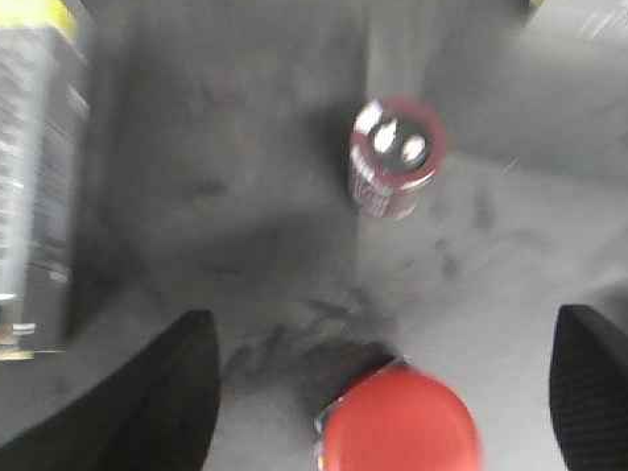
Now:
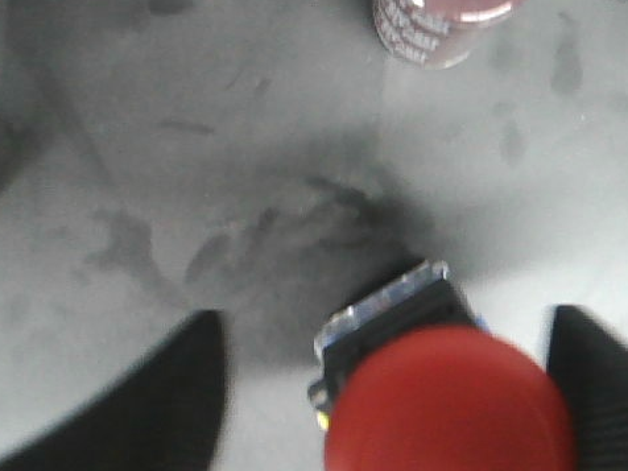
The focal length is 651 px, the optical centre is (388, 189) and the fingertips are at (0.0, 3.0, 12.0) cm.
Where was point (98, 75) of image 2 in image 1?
[159, 237]
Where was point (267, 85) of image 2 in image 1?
[276, 238]
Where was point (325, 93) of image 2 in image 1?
[317, 240]
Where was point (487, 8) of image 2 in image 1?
[413, 180]
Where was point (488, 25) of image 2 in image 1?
[414, 190]
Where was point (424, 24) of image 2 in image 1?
[376, 192]
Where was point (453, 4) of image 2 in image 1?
[392, 179]
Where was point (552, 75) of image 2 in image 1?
[473, 221]
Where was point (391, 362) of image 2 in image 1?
[360, 398]
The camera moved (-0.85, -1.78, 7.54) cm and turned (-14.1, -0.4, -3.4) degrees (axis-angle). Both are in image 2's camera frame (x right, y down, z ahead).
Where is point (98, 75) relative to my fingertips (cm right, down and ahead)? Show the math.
Same point in image 1: (159, 237)
Lens distortion: small
With the camera's turn undone = (159, 237) rotated by (14.1, 0.4, 3.4) degrees = (163, 62)
Shift in x = 163 - 98 = 65 px
Pixels from centre = 163 - 388 = -225 px
Depth = (focal length * move right - pixels from centre * move ahead) / shift = (651 * (-0.85) - (-225) * 7.54) / 65 = (-553.35 - (-1696.5)) / 65 = 1143.15 / 65 = 17.6 cm
Right of the camera = (x - centre x) * depth / focal length = (98 - 388) * 17.6 / 651 = -7.8 cm
Down from the camera = (y - centre y) * depth / focal length = (75 - 189) * 17.6 / 651 = -3.1 cm
From the fingertips = (right, down, depth) - fingertips = (-7.8, -3.1, 17.6) - (0.0, 3.0, 12.0) = (-7.8, -6.1, 5.6) cm
Between the fingers? no
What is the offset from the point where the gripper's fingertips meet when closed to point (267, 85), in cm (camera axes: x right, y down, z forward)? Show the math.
Same point in image 1: (276, 238)
Lens distortion: small, but the shift is too small to rely on once the turn is undone
Estimated depth ~ 17.7 cm
Right of the camera = (x - centre x) * depth / focal length = (267 - 388) * 17.7 / 651 = -3.3 cm
Down from the camera = (y - centre y) * depth / focal length = (85 - 189) * 17.7 / 651 = -2.8 cm
From the fingertips = (right, down, depth) - fingertips = (-3.3, -2.8, 17.7) - (0.0, 3.0, 12.0) = (-3.3, -5.8, 5.7) cm
Between the fingers? no
